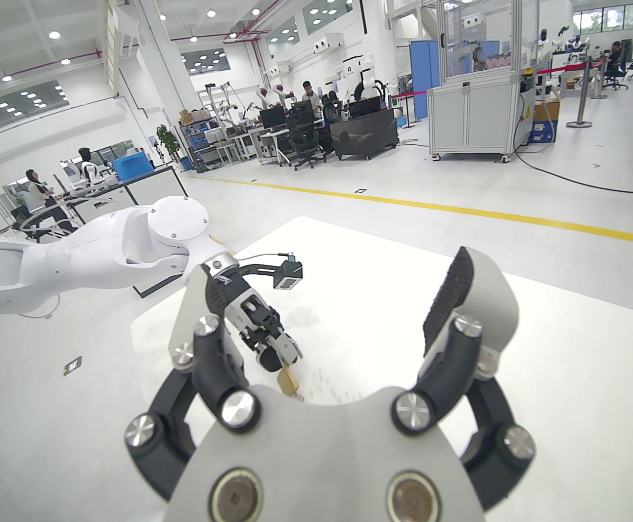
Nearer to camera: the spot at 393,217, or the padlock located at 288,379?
The padlock located at 288,379 is nearer the lens.
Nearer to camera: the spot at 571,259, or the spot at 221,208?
The spot at 571,259 is nearer the lens.
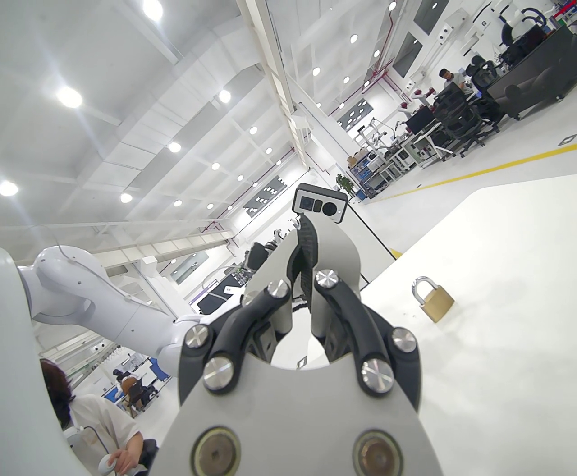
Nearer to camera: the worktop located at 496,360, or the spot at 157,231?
The worktop located at 496,360 is nearer the lens.
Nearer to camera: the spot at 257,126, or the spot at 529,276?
The spot at 529,276 is nearer the lens.
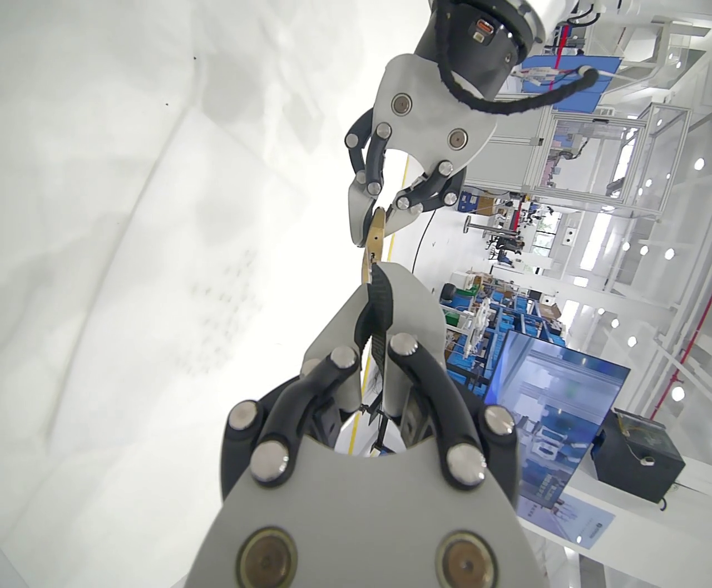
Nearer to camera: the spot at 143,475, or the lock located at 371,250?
The lock located at 371,250 is nearer the lens.
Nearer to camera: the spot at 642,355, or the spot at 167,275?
The spot at 167,275 is nearer the lens.
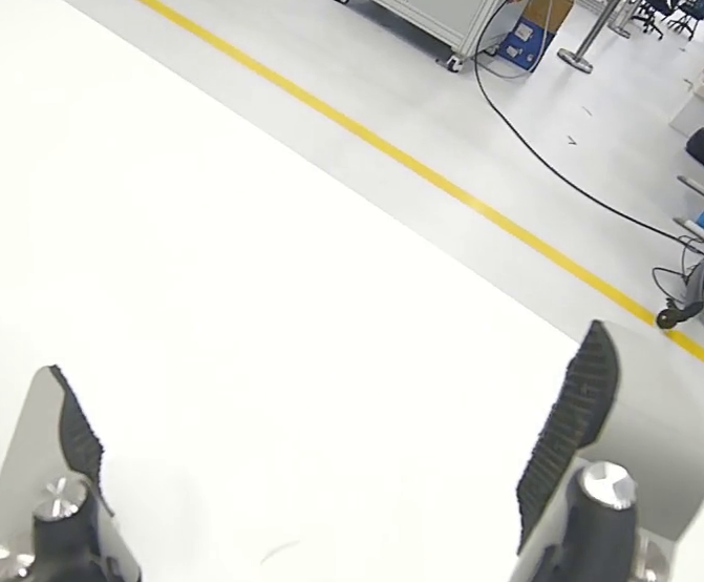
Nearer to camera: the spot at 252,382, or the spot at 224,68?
The spot at 252,382 is nearer the lens.
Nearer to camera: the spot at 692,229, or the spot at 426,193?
The spot at 426,193 is nearer the lens.
